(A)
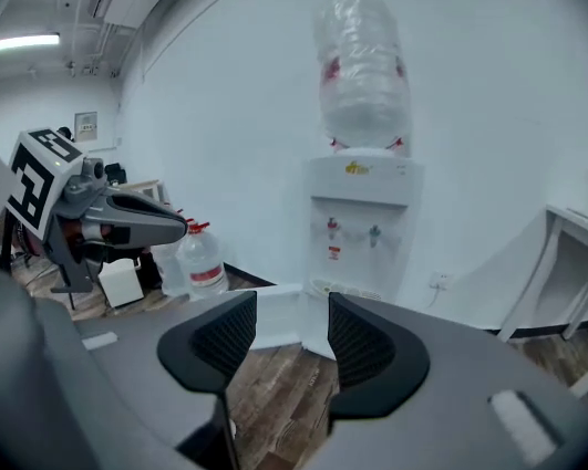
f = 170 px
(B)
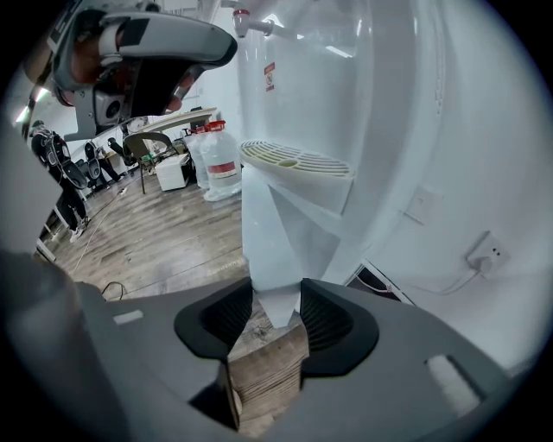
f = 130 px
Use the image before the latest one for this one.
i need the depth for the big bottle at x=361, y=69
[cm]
27.5 centimeters
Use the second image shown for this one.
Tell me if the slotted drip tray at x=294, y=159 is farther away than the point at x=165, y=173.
no
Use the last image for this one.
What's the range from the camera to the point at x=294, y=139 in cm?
15.3 centimeters
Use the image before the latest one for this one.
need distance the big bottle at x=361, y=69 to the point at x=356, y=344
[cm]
51.5 centimeters
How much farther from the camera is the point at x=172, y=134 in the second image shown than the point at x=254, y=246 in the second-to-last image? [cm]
152.1 centimeters
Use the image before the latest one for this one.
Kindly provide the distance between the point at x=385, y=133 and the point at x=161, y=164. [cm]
198.8 centimeters
